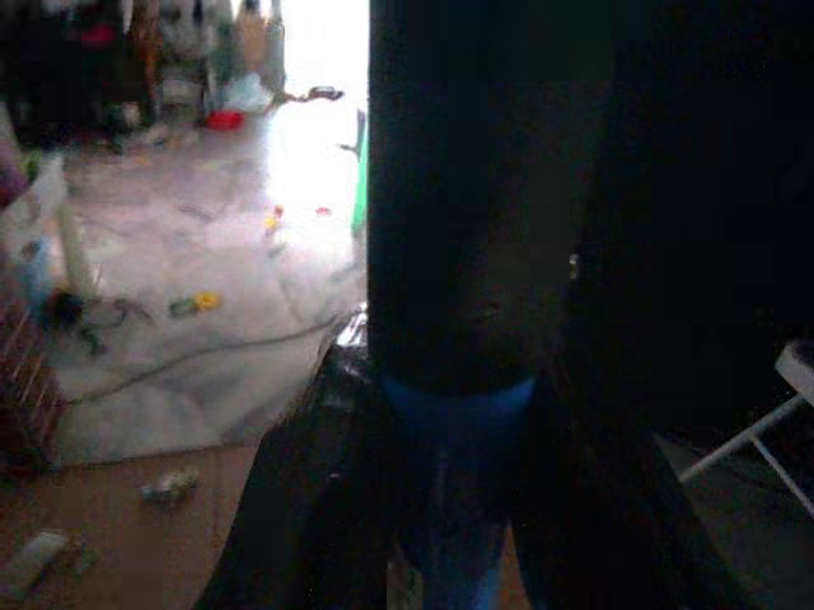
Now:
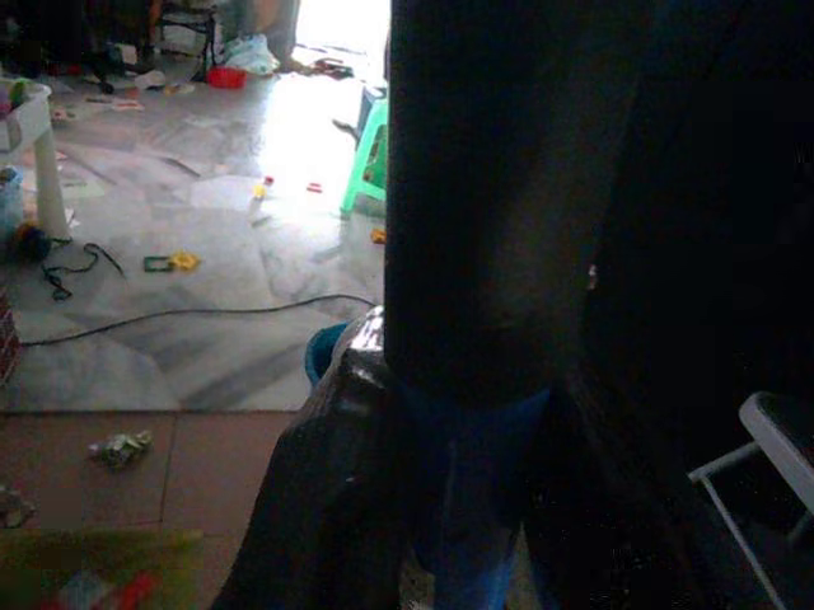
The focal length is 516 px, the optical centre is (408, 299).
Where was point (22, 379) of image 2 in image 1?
[72, 434]
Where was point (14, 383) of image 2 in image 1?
[65, 439]
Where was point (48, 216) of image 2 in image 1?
[77, 279]
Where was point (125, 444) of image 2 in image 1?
[174, 483]
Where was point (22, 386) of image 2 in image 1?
[73, 442]
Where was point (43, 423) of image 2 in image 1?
[96, 474]
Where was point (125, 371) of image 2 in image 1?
[165, 414]
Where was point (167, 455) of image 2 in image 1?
[214, 489]
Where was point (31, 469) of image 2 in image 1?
[90, 519]
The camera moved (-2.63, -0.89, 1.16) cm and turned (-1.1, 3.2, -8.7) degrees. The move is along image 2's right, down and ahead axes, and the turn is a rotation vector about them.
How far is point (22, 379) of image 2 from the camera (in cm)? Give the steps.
Same point in image 1: (72, 434)
Lens distortion: small
With the camera's turn undone = (72, 434) rotated by (1.1, -3.2, 8.7) degrees = (14, 372)
Disparity in x = 14 − 22 = -8 px, too small to triangulate
Estimated depth ≈ 101.2 cm
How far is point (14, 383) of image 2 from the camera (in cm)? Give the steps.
Same point in image 1: (65, 439)
Lens distortion: small
With the camera's turn undone = (65, 439) rotated by (1.1, -3.2, 8.7) degrees = (6, 376)
Disparity in x = 6 − 14 = -8 px, too small to triangulate
Estimated depth ≈ 100.0 cm
